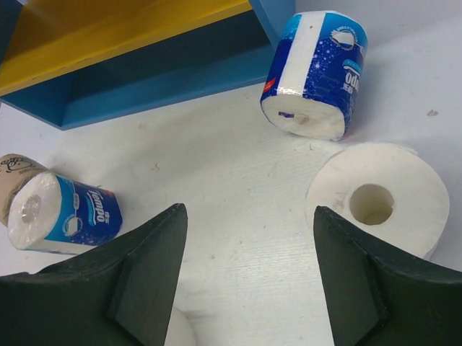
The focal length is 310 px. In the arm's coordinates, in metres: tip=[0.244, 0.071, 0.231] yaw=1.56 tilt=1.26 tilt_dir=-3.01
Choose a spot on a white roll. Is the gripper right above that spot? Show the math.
White roll: at (378, 198)
Spot straight below the gripper: (338, 256)
Error right in the picture ≈ 0.053 m
Error up in the picture ≈ 0.041 m
Picture right, in the arm's axes = (cos(yaw), sin(yaw)) = (cos(1.56), sin(1.56)) = (0.011, 1.000)
Picture up, in the arm's axes = (-sin(yaw), cos(yaw)) = (-1.000, 0.011)
Move = error right * picture right + error up * picture up = 0.053 * (0.011, 1.000) + 0.041 * (-1.000, 0.011) = (-0.040, 0.053) m
Goal = tip + move = (0.244, 0.071) + (-0.040, 0.053) = (0.204, 0.124) m
Distance to move = sqrt((-0.040)^2 + 0.053^2) = 0.066 m
Lined up (within 0.02 m)? 0.066 >= 0.02, so no
